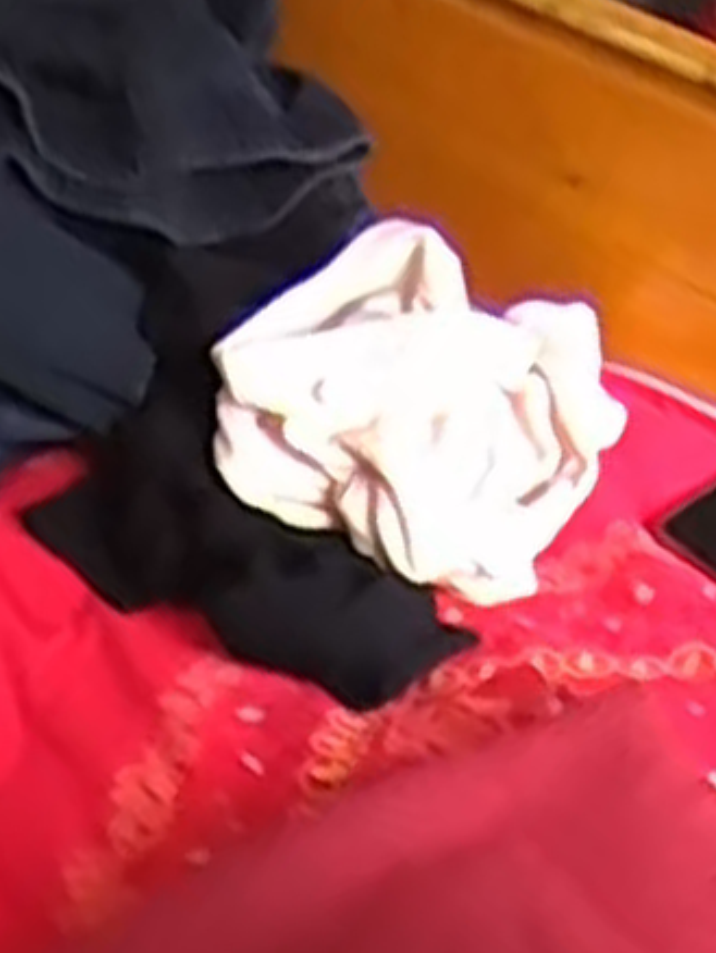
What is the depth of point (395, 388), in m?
0.747
